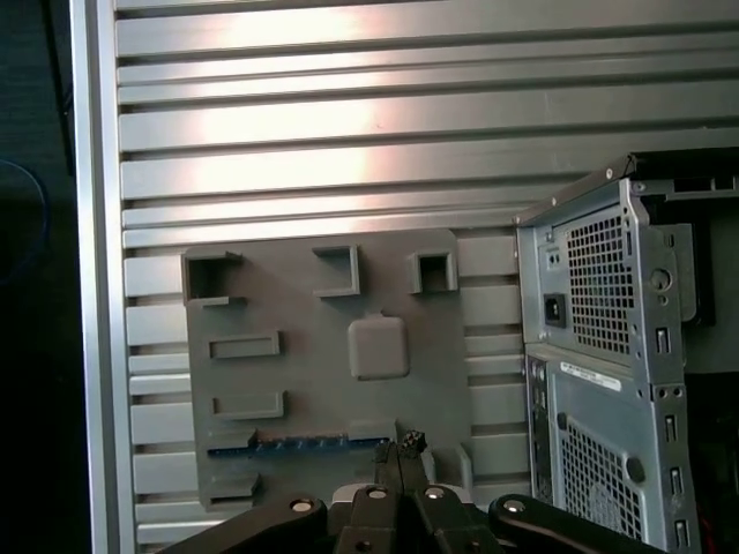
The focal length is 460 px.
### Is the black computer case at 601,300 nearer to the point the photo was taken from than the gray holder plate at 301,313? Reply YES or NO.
YES

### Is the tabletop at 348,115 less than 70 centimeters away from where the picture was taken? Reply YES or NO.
YES

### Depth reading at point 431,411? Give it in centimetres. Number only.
36.0

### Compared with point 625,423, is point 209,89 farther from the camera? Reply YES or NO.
YES

